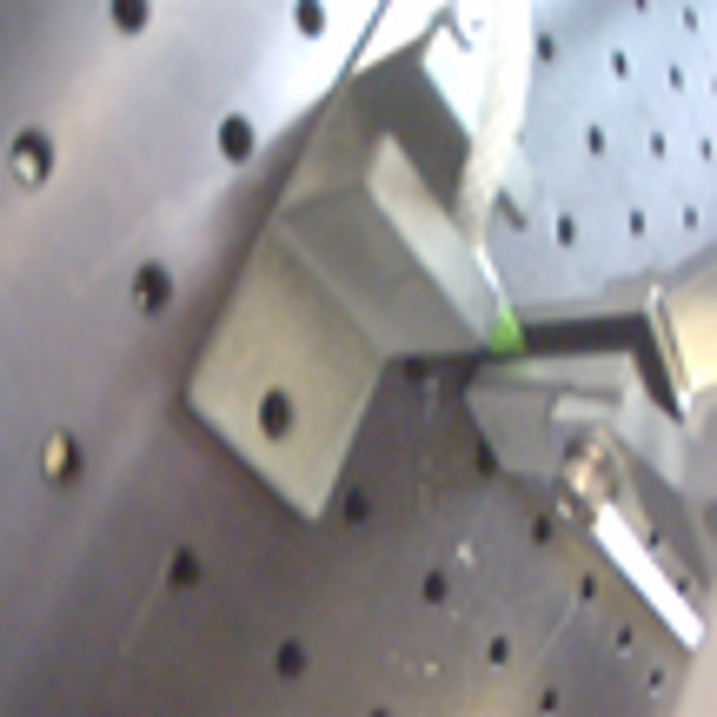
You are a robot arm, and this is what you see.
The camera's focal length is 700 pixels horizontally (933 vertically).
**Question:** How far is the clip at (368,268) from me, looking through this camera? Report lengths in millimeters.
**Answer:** Approximately 107 millimeters.

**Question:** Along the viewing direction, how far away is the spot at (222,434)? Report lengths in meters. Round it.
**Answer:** The camera is 0.11 meters from the spot at (222,434).

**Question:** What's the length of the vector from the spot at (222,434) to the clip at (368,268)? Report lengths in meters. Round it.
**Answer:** ~0.03 meters

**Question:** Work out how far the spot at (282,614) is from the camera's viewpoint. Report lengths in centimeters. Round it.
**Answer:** 12 centimeters from the camera.

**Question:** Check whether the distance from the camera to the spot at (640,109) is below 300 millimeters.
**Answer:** yes

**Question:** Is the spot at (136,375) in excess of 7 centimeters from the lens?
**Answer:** yes

